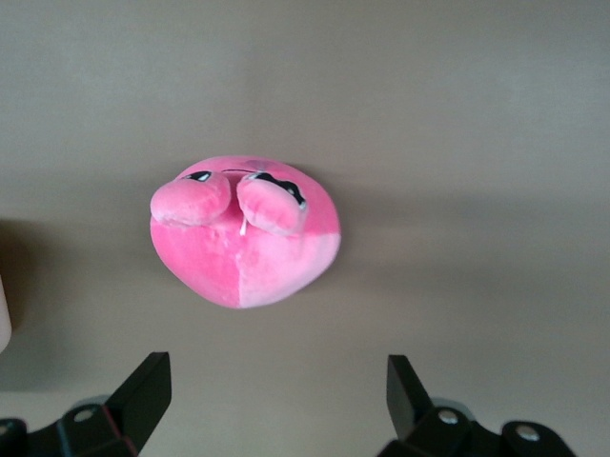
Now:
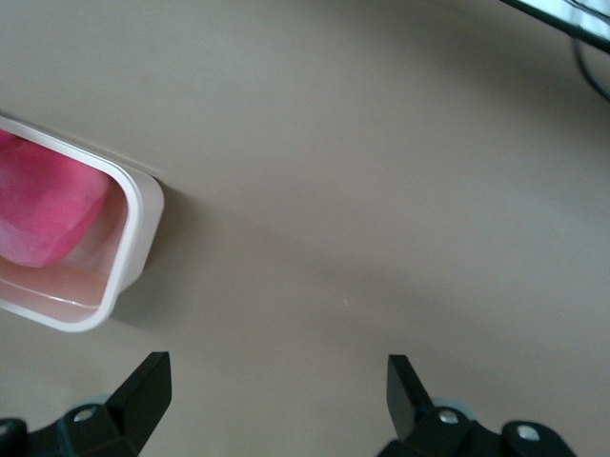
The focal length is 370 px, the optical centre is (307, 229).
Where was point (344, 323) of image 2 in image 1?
[271, 306]
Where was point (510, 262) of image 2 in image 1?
[450, 153]
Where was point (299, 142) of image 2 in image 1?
[111, 103]
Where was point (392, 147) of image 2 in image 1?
[228, 59]
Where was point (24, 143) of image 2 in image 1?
out of view
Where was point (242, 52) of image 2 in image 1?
out of view
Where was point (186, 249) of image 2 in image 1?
[49, 288]
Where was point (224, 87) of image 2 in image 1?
out of view
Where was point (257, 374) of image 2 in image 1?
[201, 398]
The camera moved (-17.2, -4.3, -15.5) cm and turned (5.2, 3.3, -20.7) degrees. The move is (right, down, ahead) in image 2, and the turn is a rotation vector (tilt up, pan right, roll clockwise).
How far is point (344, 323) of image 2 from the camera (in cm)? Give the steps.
In image 1: (271, 306)
Lens distortion: small
With the camera's turn undone = (271, 306) rotated by (-5.2, -3.3, 20.7) degrees = (217, 320)
Shift in x = 217 - 344 = -127 px
Pixels from centre = 217 - 307 = -90 px
Depth = (focal length * move right - pixels from centre * move ahead) / shift = (370 * (-17.2) - (-90) * (-15.5)) / (-127) = (-6364 - 1395) / (-127) = -7759 / (-127) = 61.1 cm
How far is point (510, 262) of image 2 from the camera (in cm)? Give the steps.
In image 1: (450, 153)
Lens distortion: small
With the camera's turn undone = (450, 153) rotated by (-5.2, -3.3, 20.7) degrees = (436, 238)
Shift in x = 436 - 510 = -74 px
Pixels from centre = 436 - 307 = 129 px
Depth = (focal length * move right - pixels from centre * move ahead) / shift = (370 * (-17.2) - 129 * (-15.5)) / (-74) = (-6364 - (-1999.5)) / (-74) = -4364.5 / (-74) = 59.0 cm
